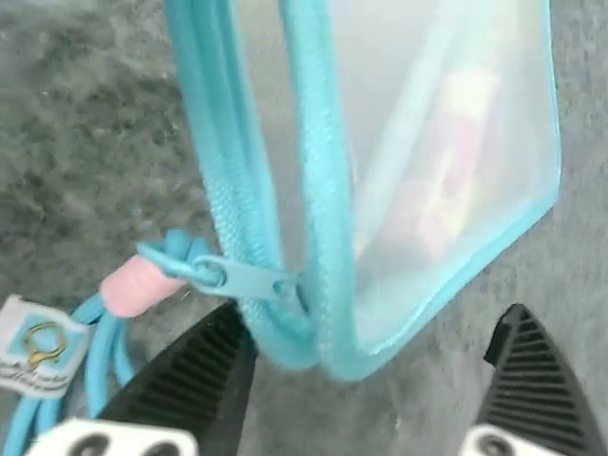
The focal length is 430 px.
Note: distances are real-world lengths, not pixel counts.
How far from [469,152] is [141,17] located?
0.534 ft

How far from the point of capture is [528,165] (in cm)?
24.3

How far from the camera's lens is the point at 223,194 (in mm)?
106

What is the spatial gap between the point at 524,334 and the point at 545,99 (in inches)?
7.73

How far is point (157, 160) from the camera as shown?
0.16 meters

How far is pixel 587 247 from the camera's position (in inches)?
10.48

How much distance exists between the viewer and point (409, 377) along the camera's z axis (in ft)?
0.66

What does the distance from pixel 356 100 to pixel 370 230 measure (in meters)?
0.06

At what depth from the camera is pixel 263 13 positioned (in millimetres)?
172

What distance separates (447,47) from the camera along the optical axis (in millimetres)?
216

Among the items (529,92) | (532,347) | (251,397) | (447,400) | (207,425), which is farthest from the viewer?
(529,92)

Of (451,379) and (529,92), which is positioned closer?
(451,379)

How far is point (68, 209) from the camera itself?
14.6 cm

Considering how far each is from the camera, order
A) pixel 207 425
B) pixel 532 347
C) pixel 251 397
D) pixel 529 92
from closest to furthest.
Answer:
pixel 207 425, pixel 532 347, pixel 251 397, pixel 529 92

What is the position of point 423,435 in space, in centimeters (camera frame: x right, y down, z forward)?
(5.2, 9.8, 20.4)

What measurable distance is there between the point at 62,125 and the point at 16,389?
88mm

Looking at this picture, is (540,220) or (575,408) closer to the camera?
(575,408)

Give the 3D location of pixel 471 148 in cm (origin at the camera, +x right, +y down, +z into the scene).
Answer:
(8.2, -4.1, 22.3)

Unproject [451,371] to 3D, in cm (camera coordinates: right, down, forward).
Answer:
(6.8, 7.1, 21.2)

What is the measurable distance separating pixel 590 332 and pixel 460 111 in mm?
160

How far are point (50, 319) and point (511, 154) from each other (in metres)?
0.23

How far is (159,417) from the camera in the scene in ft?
0.26

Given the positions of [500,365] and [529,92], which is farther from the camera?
[529,92]
